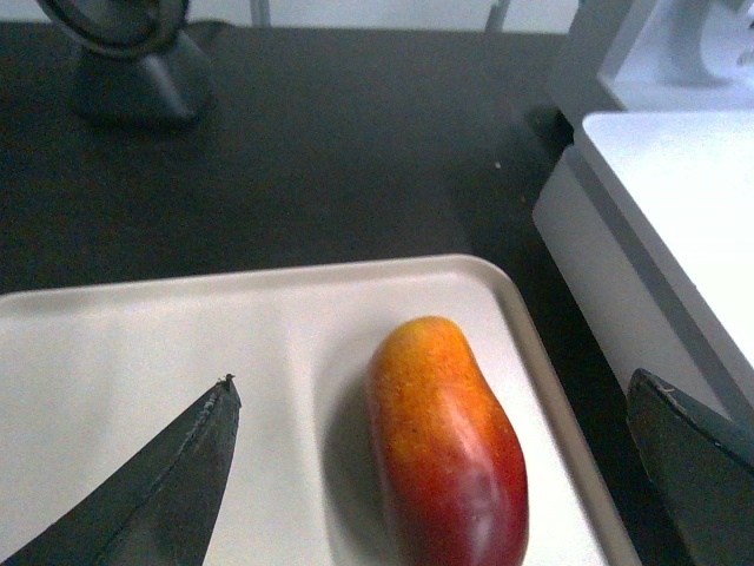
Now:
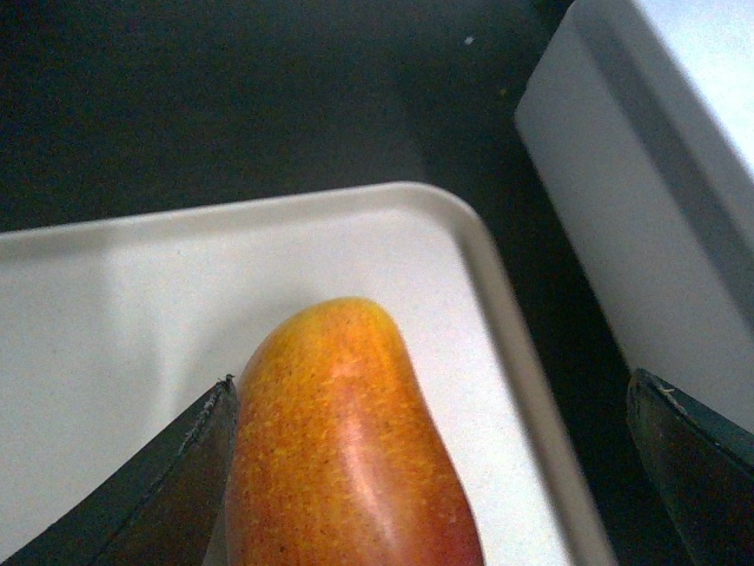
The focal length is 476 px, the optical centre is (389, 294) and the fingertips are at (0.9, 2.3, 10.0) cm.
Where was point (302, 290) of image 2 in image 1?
[393, 319]
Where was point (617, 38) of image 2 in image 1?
[594, 177]
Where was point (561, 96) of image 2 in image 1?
[562, 206]
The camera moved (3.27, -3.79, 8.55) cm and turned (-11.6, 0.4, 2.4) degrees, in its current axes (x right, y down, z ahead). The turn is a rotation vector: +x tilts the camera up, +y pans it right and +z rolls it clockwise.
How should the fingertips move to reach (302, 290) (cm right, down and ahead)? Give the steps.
In image 1: (393, 319)
Lens distortion: small
With the camera's turn undone = (393, 319) rotated by (11.6, -0.4, -2.4) degrees = (389, 222)
Parallax in x = 389 - 302 = 87 px
Pixels from centre = 389 - 389 = 0 px
Depth = (focal length · move right - pixels from centre · move ahead) / parallax = (476 · 3.27 - 0 · 8.55) / 87 = (1556.52 - 0) / 87 = 1556.52 / 87 = 17.9 cm
Right of the camera = (x - centre x) · depth / focal length = (302 - 389) · 17.9 / 476 = -3.3 cm
Down from the camera = (y - centre y) · depth / focal length = (290 - 294) · 17.9 / 476 = -0.2 cm
Offset = (right, down, depth) - fingertips = (-3.3, -0.2, 17.9) - (0.9, 2.3, 10.0) = (-4.2, -2.5, 7.9) cm
Between the fingers? no
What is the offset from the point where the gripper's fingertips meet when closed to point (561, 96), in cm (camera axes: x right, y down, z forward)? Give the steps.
In image 1: (562, 206)
Lens distortion: small
With the camera's turn undone = (562, 206) rotated by (11.6, -0.4, -2.4) degrees = (563, 94)
Parallax in x = 563 - 561 = 2 px, too small to triangulate
Estimated depth ≈ 17.0 cm
Right of the camera = (x - centre x) · depth / focal length = (561 - 389) · 17.0 / 476 = 6.1 cm
Down from the camera = (y - centre y) · depth / focal length = (96 - 294) · 17.0 / 476 = -7.1 cm
Offset = (right, down, depth) - fingertips = (6.1, -7.1, 17.0) - (0.9, 2.3, 10.0) = (5.2, -9.4, 7.0) cm
Between the fingers? no
